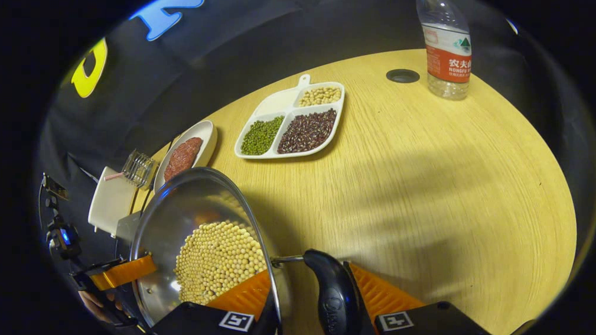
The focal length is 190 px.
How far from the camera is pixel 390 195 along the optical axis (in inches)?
5.91

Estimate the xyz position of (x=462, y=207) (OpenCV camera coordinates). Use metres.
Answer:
(0.137, 0.033, 0.112)

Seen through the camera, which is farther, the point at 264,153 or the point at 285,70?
the point at 285,70

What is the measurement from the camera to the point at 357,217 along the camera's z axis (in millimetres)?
153

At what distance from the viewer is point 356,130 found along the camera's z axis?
21.3 cm

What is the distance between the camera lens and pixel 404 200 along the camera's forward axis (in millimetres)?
141

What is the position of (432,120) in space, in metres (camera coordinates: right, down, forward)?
(0.153, -0.068, 0.175)

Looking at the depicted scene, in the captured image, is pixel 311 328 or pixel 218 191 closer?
pixel 311 328

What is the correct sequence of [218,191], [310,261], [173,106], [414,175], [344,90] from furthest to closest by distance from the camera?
[173,106], [344,90], [218,191], [414,175], [310,261]

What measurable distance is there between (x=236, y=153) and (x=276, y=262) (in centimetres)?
19.5

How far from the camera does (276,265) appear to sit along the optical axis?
10.1cm

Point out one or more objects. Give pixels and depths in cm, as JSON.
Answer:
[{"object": "counter", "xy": [439, 176], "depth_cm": 13.7}]

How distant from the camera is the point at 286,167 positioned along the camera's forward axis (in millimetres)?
225

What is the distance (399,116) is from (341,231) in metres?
0.166

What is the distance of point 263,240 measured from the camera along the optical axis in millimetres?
107

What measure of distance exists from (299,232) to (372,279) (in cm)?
8.8

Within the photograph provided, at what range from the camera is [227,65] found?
1.235ft

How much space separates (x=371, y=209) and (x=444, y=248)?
7.6 centimetres
